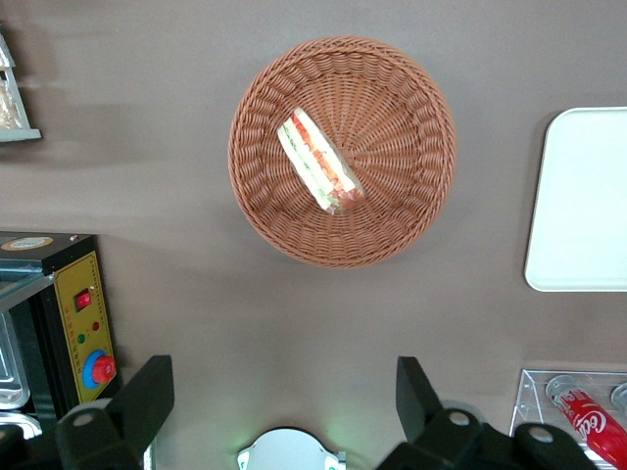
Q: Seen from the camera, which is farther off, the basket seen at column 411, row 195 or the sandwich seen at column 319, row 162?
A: basket
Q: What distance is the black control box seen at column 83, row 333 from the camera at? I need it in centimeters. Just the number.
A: 56.3
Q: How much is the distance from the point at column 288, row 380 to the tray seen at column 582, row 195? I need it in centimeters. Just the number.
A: 54.1
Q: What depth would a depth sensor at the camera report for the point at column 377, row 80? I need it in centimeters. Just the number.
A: 49.4
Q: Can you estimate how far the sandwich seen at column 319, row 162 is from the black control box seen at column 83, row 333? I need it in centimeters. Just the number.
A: 43.6
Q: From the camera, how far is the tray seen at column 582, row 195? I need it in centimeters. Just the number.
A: 53.7
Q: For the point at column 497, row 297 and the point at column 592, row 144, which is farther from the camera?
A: point at column 497, row 297
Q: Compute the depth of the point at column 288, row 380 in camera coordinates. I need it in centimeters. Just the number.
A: 66.2
